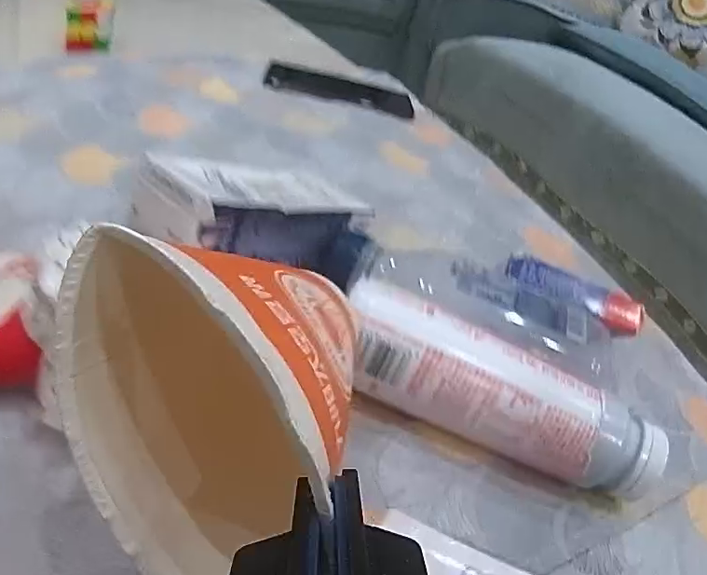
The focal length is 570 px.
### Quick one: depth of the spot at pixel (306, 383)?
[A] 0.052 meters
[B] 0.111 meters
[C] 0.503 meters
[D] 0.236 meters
B

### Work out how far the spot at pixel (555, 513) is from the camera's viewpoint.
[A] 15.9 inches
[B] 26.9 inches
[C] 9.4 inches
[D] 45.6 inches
C

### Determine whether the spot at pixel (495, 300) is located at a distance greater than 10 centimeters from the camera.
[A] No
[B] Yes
B

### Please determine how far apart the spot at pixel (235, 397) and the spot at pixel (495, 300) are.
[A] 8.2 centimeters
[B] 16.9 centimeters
B

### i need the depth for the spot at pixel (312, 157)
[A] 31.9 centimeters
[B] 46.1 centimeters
B

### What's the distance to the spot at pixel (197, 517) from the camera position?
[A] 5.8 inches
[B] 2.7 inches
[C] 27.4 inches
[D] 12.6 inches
A

